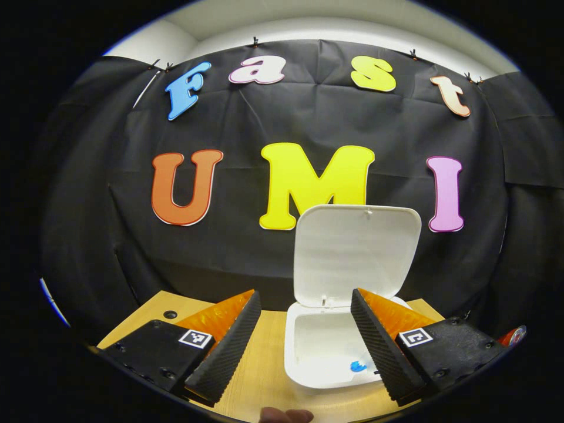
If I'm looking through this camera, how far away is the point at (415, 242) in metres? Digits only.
0.226
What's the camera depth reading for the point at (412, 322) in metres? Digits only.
0.070
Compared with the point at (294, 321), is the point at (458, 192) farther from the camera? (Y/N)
Y
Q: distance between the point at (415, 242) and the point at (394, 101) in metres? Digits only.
0.675
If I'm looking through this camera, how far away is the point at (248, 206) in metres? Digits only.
0.583
